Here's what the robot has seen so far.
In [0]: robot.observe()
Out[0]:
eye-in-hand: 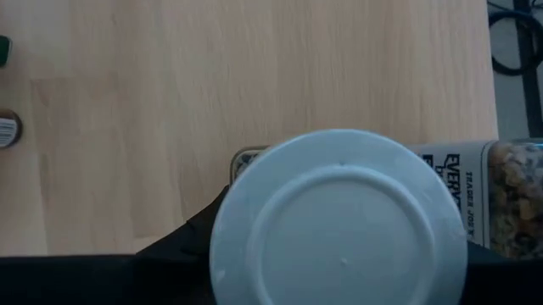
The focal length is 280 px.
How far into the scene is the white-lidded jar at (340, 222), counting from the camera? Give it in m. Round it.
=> 0.06 metres
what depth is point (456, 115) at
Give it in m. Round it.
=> 0.18 metres
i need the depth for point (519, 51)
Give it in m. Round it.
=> 1.19 metres
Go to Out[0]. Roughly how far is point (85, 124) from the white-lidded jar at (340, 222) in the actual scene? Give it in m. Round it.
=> 0.32 metres
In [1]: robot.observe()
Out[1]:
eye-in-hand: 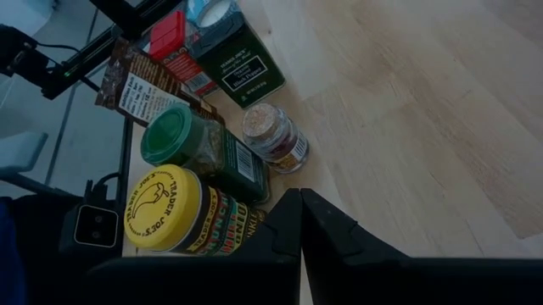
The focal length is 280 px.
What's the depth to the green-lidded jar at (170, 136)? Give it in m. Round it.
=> 0.18 metres
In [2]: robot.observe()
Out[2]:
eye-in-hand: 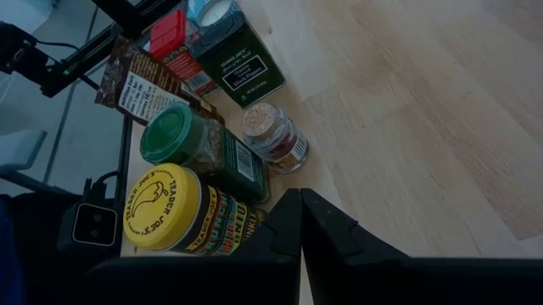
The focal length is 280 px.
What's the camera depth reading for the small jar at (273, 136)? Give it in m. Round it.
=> 0.22 metres
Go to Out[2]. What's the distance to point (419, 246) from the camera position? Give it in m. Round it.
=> 0.19 metres
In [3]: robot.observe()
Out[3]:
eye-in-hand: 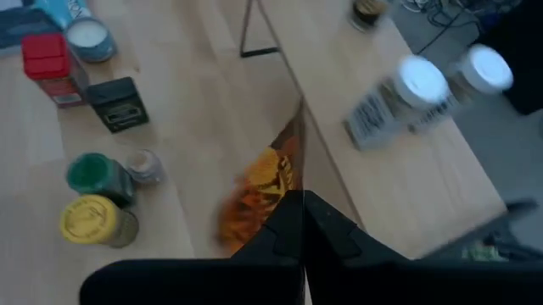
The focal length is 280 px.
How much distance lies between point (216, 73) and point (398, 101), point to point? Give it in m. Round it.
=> 0.34 metres
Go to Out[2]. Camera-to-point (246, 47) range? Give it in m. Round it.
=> 0.25 metres
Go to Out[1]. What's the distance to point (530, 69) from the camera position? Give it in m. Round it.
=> 0.20 metres
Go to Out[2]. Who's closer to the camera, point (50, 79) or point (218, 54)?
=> Point (218, 54)
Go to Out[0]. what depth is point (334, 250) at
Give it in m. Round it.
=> 0.06 metres
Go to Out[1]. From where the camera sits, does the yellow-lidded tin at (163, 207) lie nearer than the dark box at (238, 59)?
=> Yep
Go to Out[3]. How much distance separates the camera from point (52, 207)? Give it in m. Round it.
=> 0.37 metres
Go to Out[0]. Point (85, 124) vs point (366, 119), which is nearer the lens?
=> Point (366, 119)
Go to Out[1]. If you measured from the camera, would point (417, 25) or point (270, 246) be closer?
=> Point (270, 246)
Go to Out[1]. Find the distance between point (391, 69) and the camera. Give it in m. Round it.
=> 0.25 metres
